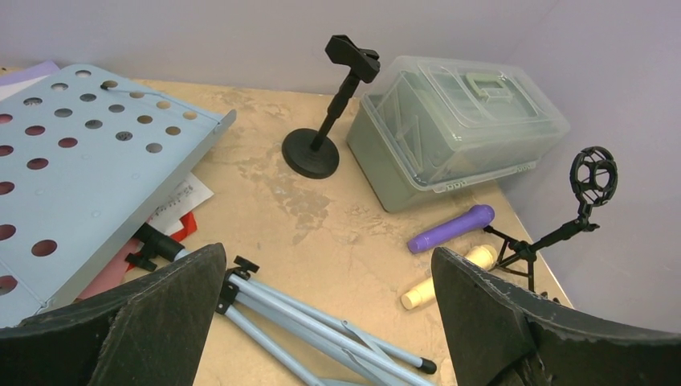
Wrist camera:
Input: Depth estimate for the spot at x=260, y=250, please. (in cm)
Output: 50
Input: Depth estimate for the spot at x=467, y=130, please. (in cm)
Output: 53
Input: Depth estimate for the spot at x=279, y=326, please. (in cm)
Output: 46
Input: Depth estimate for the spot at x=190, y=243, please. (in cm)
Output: 47
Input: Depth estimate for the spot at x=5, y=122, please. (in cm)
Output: 43
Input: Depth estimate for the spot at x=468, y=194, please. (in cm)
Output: 79
